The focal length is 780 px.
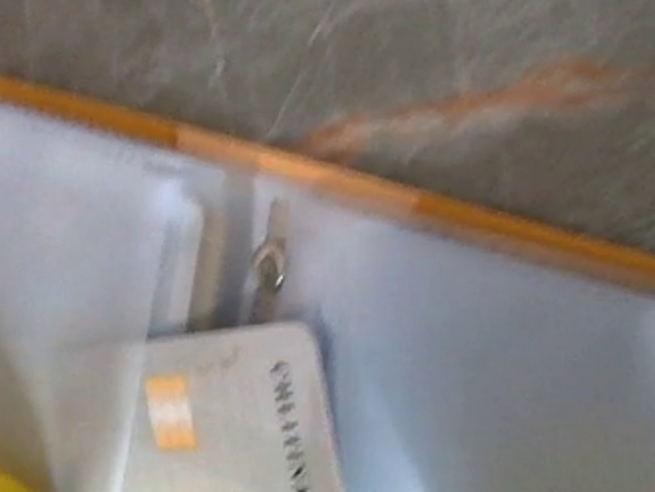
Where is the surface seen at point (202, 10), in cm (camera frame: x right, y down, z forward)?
(-1.9, -3.6, 12.2)

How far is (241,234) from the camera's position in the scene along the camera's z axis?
0.114 meters

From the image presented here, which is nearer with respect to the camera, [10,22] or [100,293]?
[100,293]

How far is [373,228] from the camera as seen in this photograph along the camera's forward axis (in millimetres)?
105

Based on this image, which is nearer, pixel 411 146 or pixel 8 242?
pixel 411 146

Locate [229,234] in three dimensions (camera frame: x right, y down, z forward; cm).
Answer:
(-1.4, -0.2, 11.5)

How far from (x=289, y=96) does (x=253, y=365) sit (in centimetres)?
3.9

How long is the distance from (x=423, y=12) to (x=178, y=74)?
0.043 m

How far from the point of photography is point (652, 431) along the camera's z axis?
0.283 ft

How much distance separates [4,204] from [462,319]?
79 mm

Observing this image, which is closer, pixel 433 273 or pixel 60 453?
pixel 433 273

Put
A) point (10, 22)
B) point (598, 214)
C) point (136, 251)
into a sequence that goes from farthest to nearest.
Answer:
point (10, 22)
point (136, 251)
point (598, 214)

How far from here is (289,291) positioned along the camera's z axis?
0.361ft

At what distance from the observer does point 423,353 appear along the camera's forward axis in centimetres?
10.0

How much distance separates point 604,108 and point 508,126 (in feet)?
0.038

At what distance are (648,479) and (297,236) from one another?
0.181 feet

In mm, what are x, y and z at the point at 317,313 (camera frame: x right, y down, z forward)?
(-1, 9, 107)

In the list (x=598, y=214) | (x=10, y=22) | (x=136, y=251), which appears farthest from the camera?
(x=10, y=22)

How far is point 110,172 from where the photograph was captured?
0.119 metres

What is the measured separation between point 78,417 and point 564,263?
0.262 ft

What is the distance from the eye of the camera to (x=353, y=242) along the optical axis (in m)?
0.106

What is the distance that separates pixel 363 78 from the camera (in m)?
0.107

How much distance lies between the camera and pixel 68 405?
0.126 metres
